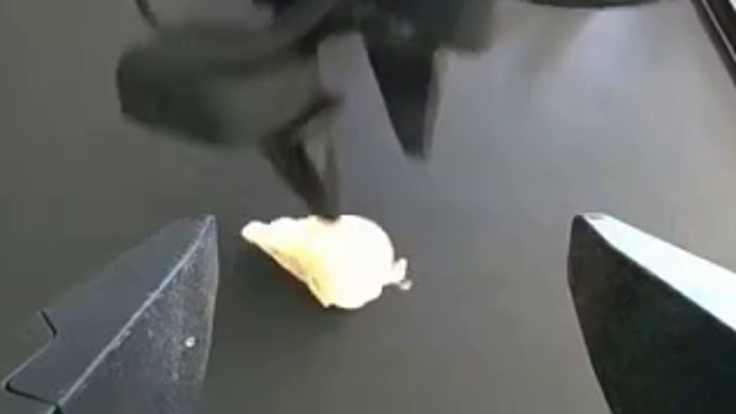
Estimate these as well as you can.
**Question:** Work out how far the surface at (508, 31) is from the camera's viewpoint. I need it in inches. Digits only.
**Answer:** 20.1

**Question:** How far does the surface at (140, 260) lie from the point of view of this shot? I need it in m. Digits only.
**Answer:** 0.088

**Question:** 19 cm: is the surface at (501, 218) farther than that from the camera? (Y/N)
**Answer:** Y.

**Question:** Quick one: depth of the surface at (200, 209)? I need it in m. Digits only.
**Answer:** 0.368

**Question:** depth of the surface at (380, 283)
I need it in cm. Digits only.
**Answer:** 36.6

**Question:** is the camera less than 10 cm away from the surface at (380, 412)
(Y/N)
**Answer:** N.

